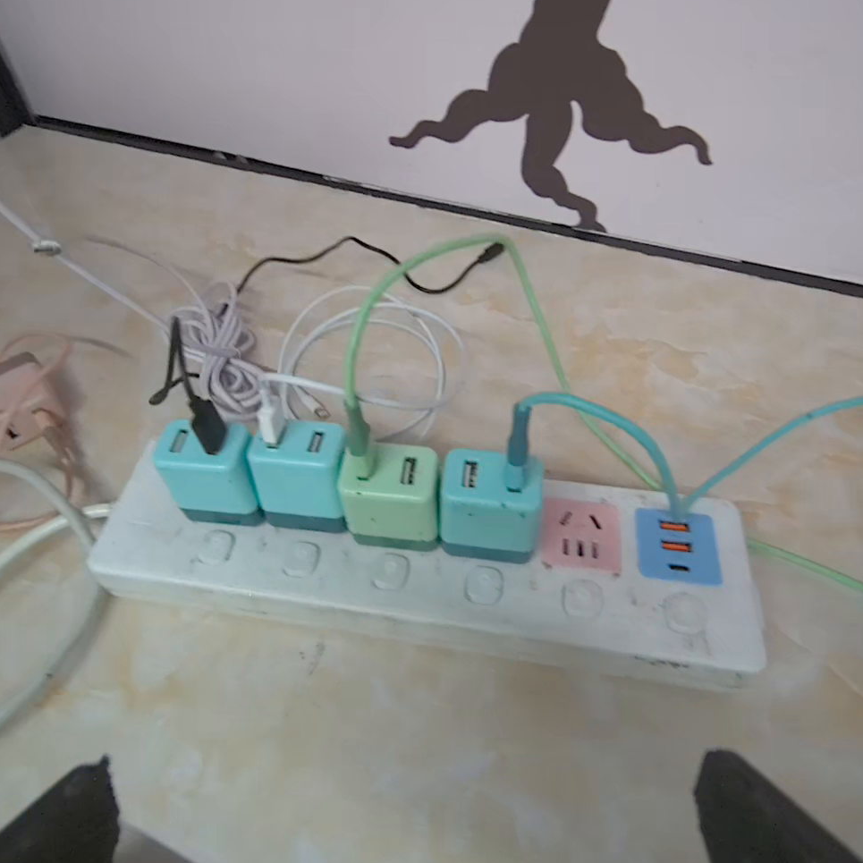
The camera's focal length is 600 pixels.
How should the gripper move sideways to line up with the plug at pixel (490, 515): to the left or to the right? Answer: right
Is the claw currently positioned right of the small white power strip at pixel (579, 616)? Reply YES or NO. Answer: NO
